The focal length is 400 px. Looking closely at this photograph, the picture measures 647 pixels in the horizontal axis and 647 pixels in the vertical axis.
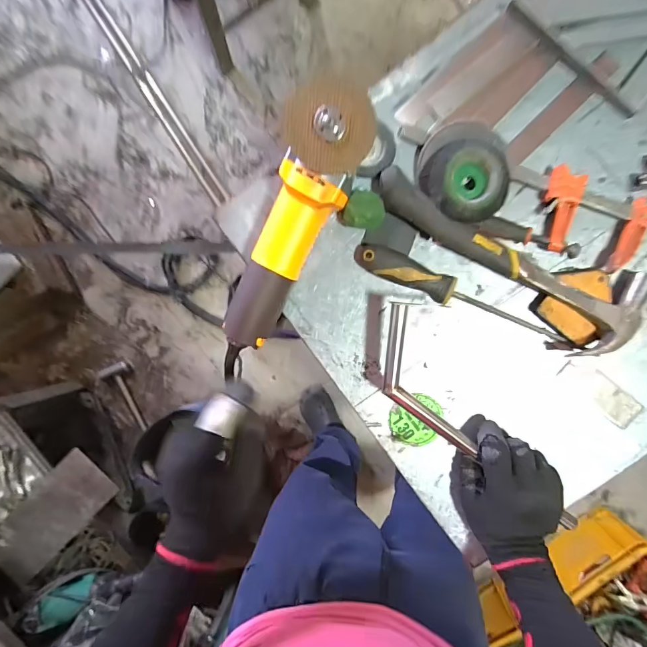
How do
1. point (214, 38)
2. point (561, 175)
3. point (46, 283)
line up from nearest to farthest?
1. point (561, 175)
2. point (214, 38)
3. point (46, 283)

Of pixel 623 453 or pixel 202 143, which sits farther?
pixel 202 143

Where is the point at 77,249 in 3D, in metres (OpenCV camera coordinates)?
(-0.795, -0.230, 1.430)

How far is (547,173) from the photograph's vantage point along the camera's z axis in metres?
0.461

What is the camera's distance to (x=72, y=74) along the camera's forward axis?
1.431 metres

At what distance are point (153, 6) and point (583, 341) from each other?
5.291 ft

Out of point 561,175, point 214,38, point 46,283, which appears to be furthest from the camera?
point 46,283

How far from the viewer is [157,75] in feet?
4.644

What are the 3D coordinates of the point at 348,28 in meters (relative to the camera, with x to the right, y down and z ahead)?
(0.092, -0.938, 1.402)

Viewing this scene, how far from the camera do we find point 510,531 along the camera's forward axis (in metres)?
0.430

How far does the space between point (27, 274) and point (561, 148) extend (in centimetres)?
148.2

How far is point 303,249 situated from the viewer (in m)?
0.449

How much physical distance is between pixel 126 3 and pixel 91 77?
0.822ft

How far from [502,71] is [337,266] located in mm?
279

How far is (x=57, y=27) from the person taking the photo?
1431mm

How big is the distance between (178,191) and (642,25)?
1.271 meters

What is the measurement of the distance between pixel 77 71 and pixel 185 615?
1.618 metres

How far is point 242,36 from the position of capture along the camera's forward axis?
4.372 ft

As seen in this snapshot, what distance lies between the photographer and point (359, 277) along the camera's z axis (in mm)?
487

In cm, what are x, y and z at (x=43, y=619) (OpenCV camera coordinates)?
(-67.2, 72.0, 96.8)

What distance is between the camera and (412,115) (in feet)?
1.538

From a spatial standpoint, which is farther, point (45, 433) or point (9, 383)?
point (9, 383)

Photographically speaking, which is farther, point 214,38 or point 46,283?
point 46,283
